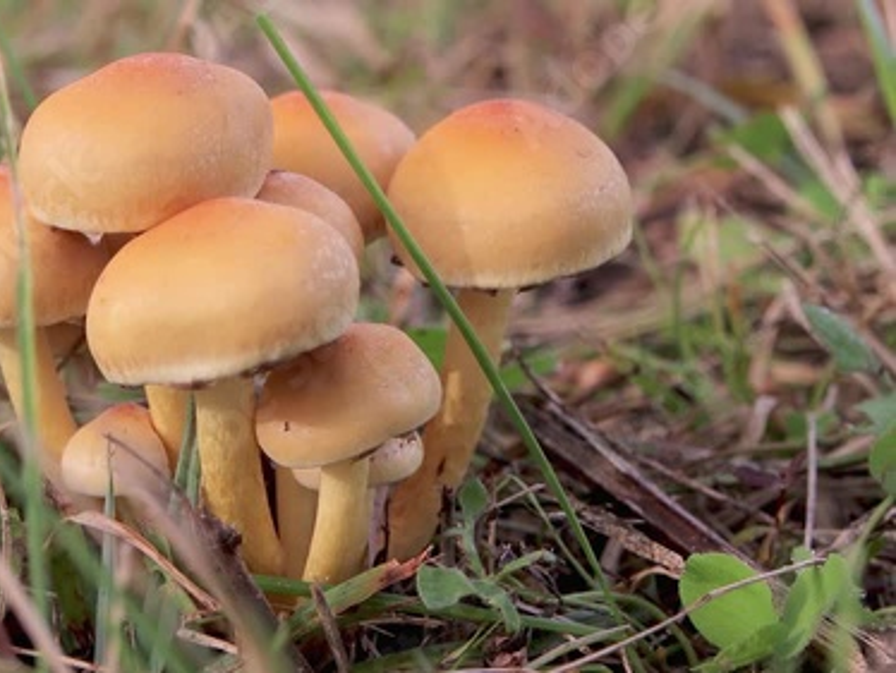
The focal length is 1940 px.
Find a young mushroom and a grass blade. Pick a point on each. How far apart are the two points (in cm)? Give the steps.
Young mushroom: at (494, 250), depth: about 28.3 cm
Grass blade: at (444, 298), depth: about 27.7 cm
Gap across the image: about 1.1 cm
Depth gap = 28.3 - 27.7 = 0.6 cm
Total distance = sqrt(gap across the image^2 + depth gap^2) = sqrt(1.1^2 + 0.6^2) = 1.3 cm
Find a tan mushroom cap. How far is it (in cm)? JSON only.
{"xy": [221, 293], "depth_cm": 25.8}
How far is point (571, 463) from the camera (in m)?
0.339
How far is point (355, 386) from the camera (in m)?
0.278
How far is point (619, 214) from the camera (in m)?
0.290
